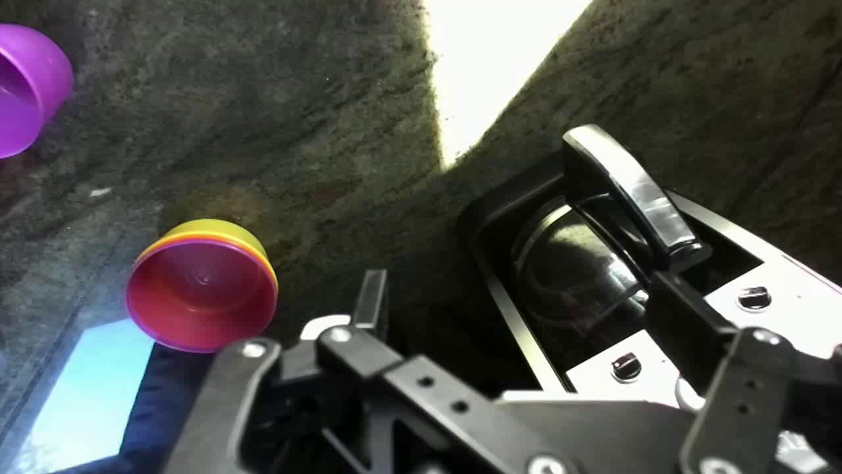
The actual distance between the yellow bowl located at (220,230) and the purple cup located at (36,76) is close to 15.9 cm.
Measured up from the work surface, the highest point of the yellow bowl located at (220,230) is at 5.3 cm.
